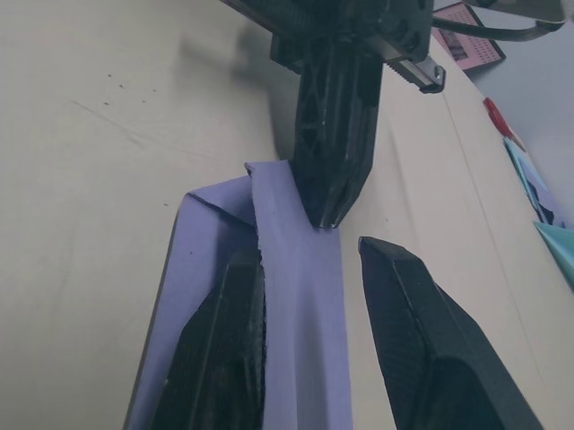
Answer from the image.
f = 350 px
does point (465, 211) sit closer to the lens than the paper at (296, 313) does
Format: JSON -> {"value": false}
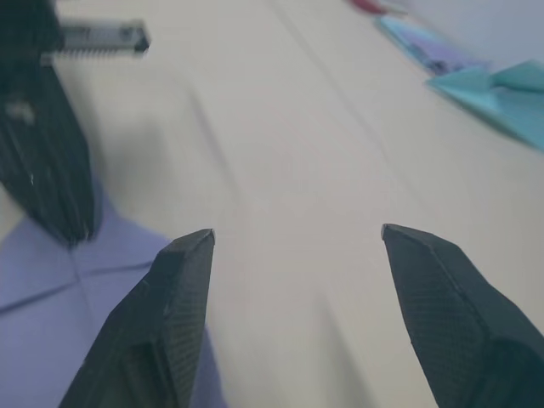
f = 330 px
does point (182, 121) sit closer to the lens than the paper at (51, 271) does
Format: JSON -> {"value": false}
